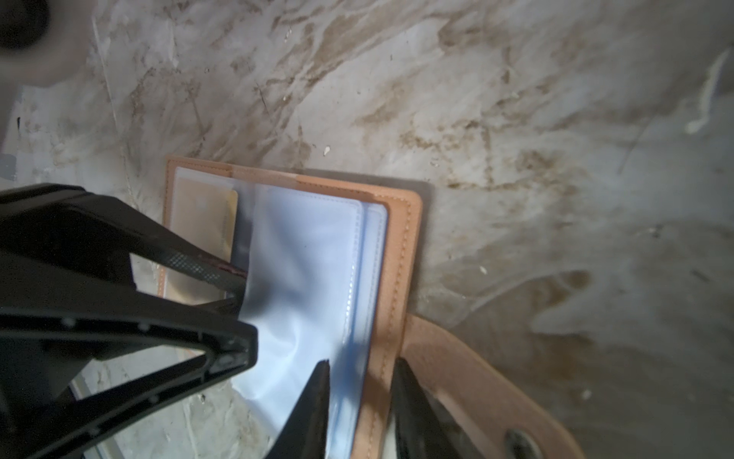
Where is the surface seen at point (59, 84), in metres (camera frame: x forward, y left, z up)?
(0.275, 0.324, 0.144)

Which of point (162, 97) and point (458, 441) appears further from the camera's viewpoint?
point (162, 97)

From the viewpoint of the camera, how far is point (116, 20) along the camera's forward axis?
0.211 metres

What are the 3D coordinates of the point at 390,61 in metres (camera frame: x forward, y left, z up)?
(0.099, -0.011, 0.059)

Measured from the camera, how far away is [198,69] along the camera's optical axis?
15.7 cm

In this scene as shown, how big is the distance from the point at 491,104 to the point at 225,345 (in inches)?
4.44

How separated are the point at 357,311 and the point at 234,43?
148 millimetres

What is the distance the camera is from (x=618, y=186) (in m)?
0.068

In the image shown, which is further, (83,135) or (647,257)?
(83,135)

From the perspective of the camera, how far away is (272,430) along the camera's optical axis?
4.91 inches

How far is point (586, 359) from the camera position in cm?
7.1

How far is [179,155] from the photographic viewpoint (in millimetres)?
167

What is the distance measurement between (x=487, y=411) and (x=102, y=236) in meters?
0.145

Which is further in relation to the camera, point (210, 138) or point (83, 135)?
point (83, 135)

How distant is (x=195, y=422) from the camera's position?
0.159 meters

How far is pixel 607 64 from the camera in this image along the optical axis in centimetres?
6.9

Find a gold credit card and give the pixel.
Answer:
(206,222)

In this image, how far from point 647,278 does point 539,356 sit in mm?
33
